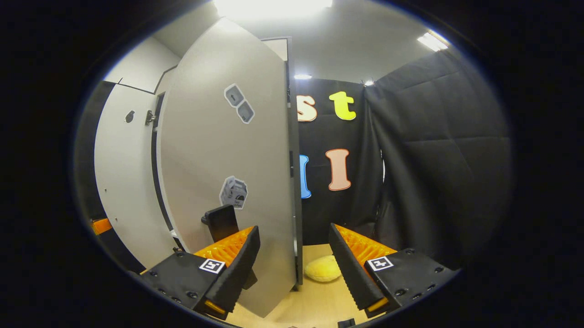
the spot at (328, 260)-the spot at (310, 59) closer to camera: the spot at (328, 260)
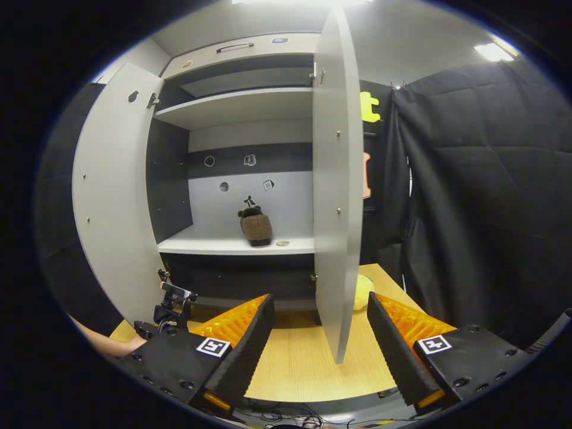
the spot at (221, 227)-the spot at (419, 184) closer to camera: the spot at (221, 227)
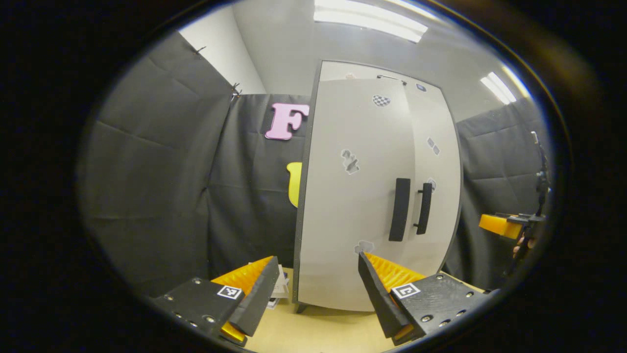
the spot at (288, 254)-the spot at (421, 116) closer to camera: the spot at (421, 116)
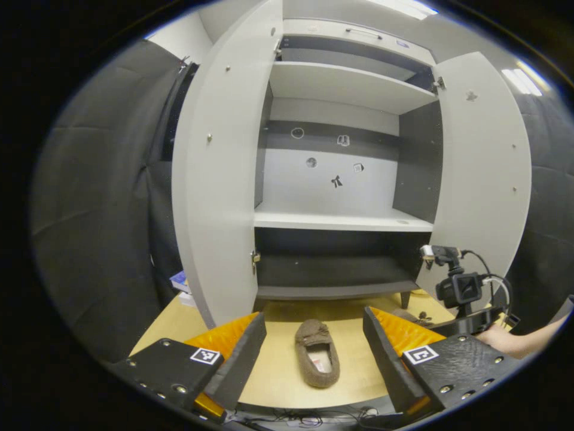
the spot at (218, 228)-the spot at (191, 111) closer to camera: the spot at (191, 111)
